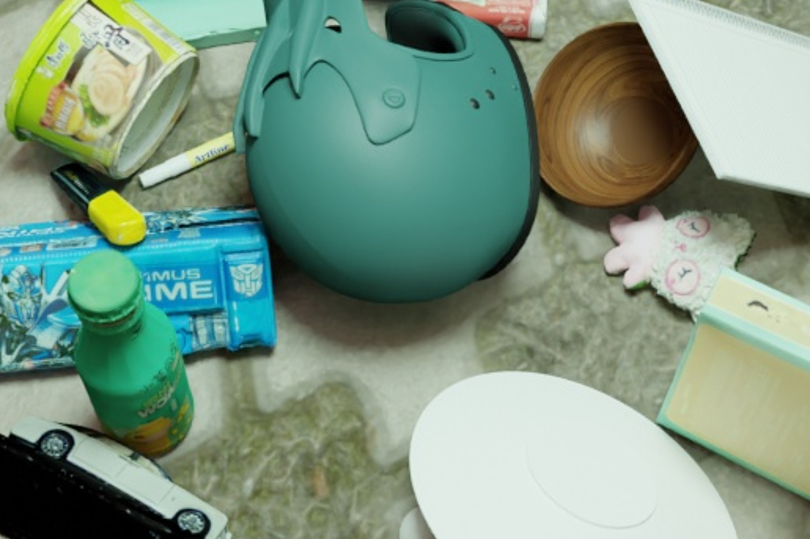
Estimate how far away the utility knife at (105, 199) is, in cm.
108.0
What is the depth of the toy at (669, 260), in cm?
108.9
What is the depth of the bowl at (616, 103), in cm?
112.6
